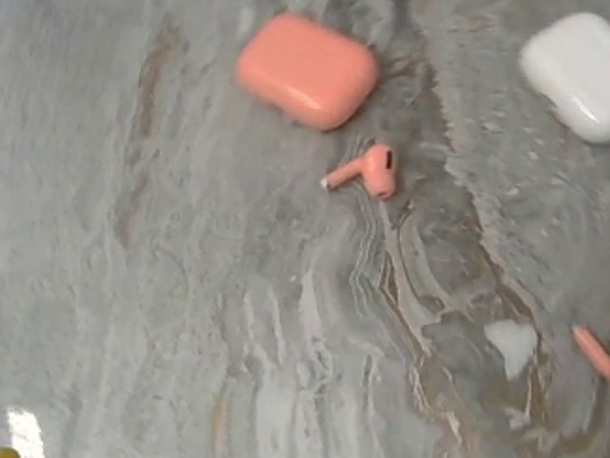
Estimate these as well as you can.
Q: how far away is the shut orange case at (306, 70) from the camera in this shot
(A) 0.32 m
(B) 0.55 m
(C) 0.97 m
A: (A)
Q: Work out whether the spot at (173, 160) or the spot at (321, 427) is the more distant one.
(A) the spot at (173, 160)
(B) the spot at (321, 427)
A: (A)
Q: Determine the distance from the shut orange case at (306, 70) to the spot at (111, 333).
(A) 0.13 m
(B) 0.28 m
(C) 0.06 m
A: (A)
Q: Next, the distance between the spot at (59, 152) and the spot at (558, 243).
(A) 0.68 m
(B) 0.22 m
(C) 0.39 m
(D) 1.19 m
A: (B)
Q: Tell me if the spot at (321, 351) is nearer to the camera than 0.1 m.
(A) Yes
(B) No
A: (B)
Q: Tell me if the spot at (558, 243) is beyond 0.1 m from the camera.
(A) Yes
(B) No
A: (A)
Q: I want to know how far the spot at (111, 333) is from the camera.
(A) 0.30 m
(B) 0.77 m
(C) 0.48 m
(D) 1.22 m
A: (A)
